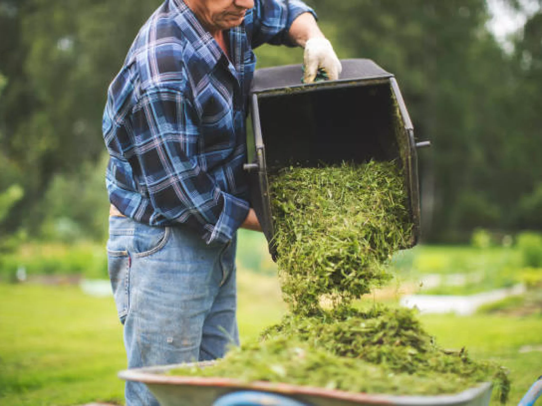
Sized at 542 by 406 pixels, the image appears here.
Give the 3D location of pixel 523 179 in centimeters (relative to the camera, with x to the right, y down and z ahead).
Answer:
(1092, -100, 2522)

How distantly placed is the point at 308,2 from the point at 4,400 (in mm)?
16615

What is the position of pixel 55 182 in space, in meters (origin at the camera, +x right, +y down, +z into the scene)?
(-5.12, -0.48, 13.88)

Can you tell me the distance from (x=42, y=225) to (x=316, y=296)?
36.8 feet

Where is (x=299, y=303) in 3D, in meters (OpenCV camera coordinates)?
(0.11, 0.38, 2.23)

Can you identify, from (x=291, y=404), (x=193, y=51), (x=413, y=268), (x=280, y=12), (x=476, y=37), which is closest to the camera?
(x=291, y=404)

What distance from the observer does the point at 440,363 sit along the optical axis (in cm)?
185

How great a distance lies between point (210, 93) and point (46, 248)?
10.6 metres

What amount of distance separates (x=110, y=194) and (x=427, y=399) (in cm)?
155

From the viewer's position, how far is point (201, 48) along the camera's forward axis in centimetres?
230

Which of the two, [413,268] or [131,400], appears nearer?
[131,400]

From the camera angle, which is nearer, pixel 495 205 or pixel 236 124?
pixel 236 124

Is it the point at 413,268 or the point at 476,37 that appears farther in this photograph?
the point at 476,37

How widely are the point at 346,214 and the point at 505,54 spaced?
83.8 ft

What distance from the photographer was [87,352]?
520cm

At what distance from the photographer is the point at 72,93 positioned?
17953 mm

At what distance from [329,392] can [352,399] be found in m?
0.06

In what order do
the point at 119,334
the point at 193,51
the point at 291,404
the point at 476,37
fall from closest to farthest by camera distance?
1. the point at 291,404
2. the point at 193,51
3. the point at 119,334
4. the point at 476,37

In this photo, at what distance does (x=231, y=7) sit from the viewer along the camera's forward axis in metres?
2.25

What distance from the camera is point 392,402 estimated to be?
1.47 meters

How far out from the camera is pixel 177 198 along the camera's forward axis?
7.31ft

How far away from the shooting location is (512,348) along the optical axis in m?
4.78

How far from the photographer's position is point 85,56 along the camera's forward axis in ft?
57.6
